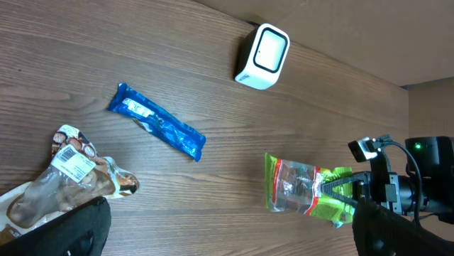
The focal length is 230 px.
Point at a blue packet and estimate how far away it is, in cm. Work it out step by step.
Pixel: (130, 104)
Edges: (115, 96), (202, 147)
Size in the image = √((202 - 115)² + (147 - 96)²) = 101 px
Actual size ≈ 18.5 cm
Distance from the camera = focal length · actual size / size in the image = 230 · 18.5 / 101 = 42.1 cm
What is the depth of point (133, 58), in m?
0.439
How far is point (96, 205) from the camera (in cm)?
8.7
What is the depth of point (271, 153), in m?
0.583
